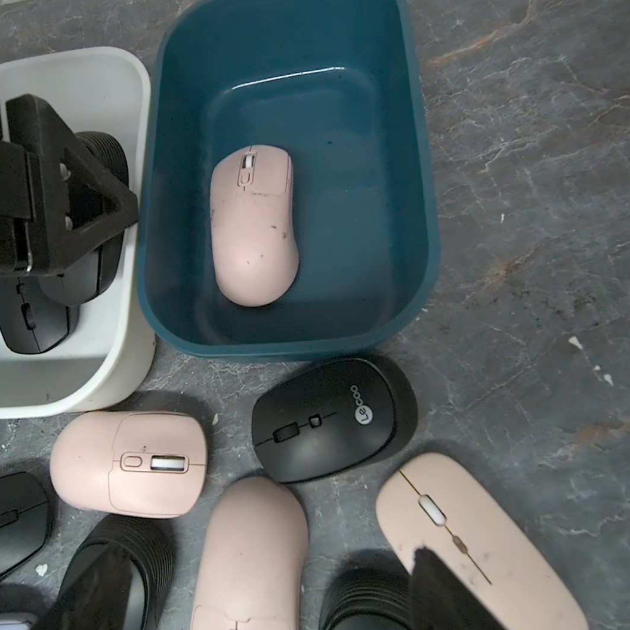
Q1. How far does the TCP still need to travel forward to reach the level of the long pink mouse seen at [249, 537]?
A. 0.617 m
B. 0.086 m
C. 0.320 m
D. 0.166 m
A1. B

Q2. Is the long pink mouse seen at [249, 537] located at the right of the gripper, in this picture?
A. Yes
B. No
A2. B

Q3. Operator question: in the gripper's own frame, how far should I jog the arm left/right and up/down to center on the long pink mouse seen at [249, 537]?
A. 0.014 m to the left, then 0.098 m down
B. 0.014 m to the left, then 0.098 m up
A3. A

